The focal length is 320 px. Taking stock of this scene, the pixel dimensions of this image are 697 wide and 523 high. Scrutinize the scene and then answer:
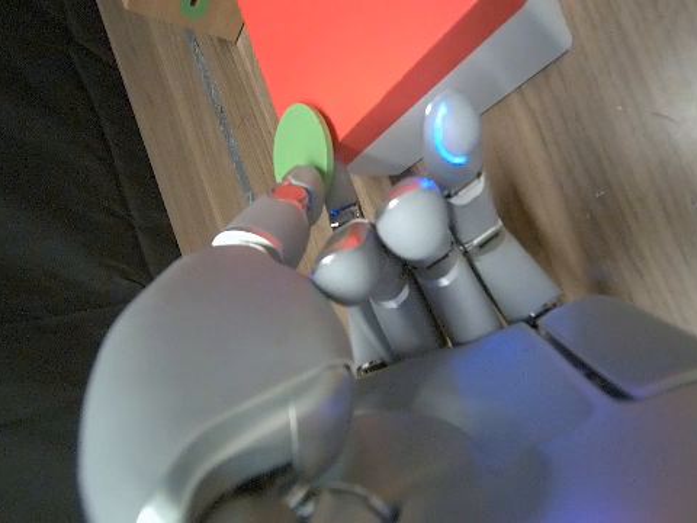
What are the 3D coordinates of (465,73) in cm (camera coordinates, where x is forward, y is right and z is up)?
(13.0, 4.9, 7.1)

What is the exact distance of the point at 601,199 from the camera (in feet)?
0.459

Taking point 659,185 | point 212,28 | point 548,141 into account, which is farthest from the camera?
point 212,28

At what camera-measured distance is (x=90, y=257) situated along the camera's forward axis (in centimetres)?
50.5

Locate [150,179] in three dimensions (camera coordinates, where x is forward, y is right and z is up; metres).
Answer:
(0.581, -0.325, 0.124)

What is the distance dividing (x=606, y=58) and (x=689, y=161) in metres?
0.052

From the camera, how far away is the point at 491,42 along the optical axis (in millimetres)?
118

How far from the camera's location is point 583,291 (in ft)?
0.500

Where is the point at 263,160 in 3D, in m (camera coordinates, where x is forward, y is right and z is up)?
(0.339, -0.083, 0.093)

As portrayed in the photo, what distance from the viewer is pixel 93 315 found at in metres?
0.486

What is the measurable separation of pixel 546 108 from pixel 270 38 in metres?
0.141

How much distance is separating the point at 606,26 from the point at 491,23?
0.217 ft

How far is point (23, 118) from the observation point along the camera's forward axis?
514mm

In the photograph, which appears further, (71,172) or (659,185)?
(71,172)

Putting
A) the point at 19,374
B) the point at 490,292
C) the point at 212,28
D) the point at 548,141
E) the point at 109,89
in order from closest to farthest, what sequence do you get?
the point at 490,292
the point at 548,141
the point at 212,28
the point at 19,374
the point at 109,89

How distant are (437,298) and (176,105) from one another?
49.2 cm

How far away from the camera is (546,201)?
0.157 meters

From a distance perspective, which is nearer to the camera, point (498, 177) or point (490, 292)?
point (490, 292)

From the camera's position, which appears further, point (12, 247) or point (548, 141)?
point (12, 247)

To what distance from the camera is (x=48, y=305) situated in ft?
1.520

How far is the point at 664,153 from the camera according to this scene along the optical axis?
0.122 meters

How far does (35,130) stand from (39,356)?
0.298 m

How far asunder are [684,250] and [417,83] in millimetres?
129
